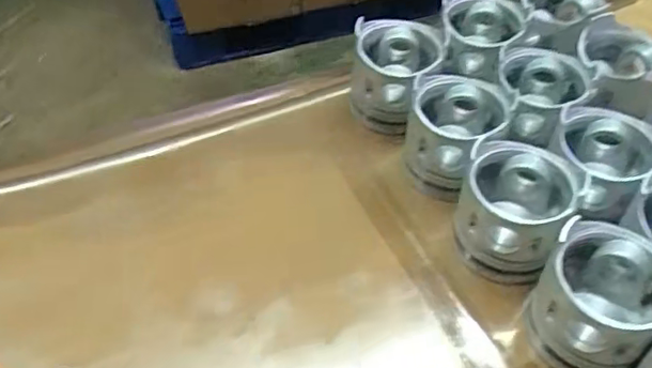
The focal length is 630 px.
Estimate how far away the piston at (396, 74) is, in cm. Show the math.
Endpoints: (396, 20), (396, 134)
Actual size: about 13.7 cm
Apparent size = 134 - 20 = 114 px
Depth = focal length * actual size / apparent size = 630 * 13.7 / 114 = 75.7 cm
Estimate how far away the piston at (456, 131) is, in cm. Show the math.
Endpoints: (451, 75), (451, 201)
Actual size: about 13.7 cm
Apparent size = 201 - 75 = 126 px
Depth = focal length * actual size / apparent size = 630 * 13.7 / 126 = 68.5 cm
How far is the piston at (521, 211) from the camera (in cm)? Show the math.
Endpoints: (540, 147), (489, 279)
Actual size: about 13.7 cm
Apparent size = sqrt((540 - 489)^2 + (279 - 147)^2) = 142 px
Depth = focal length * actual size / apparent size = 630 * 13.7 / 142 = 60.8 cm
